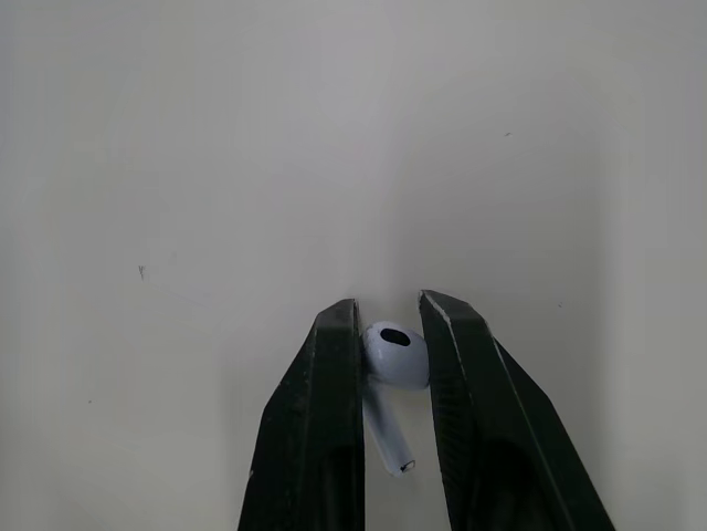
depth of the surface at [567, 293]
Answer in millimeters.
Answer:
103
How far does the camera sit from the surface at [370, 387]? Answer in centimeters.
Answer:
9.0
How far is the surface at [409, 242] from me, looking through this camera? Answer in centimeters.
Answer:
10.3
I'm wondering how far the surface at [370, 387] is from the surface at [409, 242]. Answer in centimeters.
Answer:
3.5
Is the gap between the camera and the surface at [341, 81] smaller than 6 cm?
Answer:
no
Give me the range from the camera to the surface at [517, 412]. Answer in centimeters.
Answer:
6.3
